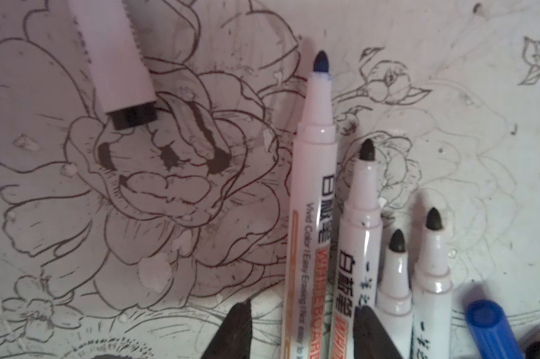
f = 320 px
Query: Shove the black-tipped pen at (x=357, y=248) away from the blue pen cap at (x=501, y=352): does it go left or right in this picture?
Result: left
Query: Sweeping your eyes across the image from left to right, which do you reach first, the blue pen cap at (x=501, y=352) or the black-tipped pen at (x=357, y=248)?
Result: the black-tipped pen
